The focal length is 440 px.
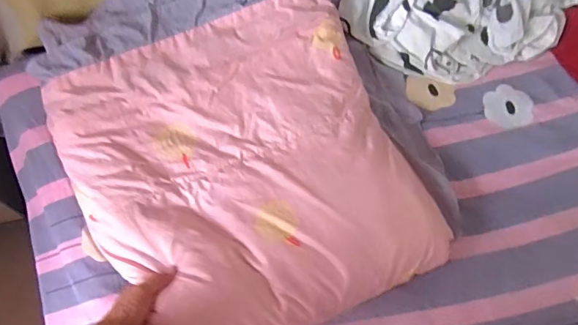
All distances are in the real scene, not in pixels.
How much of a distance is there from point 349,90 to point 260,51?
0.151 metres

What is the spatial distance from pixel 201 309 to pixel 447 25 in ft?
1.992

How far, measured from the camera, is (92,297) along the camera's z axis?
614mm

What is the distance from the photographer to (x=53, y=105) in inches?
24.23

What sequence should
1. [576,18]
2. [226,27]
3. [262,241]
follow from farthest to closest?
[576,18]
[226,27]
[262,241]

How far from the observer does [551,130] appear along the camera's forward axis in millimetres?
813

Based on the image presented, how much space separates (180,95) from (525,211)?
21.99 inches

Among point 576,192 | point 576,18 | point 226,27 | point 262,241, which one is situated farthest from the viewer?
point 576,18

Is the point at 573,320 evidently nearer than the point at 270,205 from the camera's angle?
No

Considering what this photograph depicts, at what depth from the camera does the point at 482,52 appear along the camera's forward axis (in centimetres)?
82.9

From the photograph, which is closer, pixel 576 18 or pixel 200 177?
pixel 200 177

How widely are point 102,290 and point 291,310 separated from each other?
0.277 m

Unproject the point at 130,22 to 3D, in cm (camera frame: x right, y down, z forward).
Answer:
(-24.0, -21.0, 65.0)

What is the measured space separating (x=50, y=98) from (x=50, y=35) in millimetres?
93

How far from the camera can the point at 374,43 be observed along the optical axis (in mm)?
796

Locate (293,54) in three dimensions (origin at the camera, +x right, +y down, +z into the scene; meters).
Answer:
(0.003, -0.166, 0.695)

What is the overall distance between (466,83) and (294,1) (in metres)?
0.342

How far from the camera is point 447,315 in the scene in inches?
26.19

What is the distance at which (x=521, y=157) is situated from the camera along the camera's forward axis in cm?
78.4

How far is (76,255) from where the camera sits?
63.1 centimetres

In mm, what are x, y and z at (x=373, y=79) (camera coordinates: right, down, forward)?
(138, -139, 776)

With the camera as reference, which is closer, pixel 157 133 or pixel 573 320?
pixel 157 133

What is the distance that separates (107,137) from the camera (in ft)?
1.969
